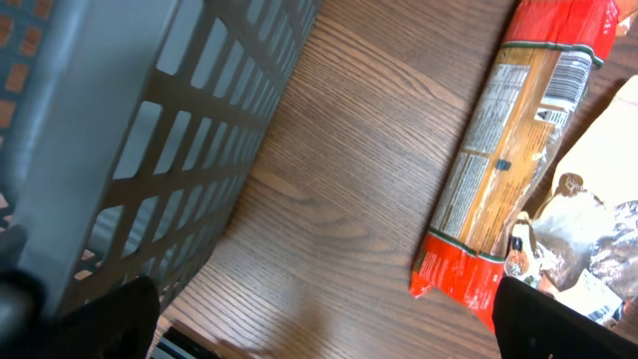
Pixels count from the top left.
Question: Please state the horizontal and vertical adjustment that aligns the gripper's axis with the orange-ended long packet at <561, 31>. Give it in inches.
Answer: right 7.6, up 2.6

Question: camera to the orange-ended long packet at <561, 31> distance pls
Give it in inches. Digits only.
Answer: 10.0

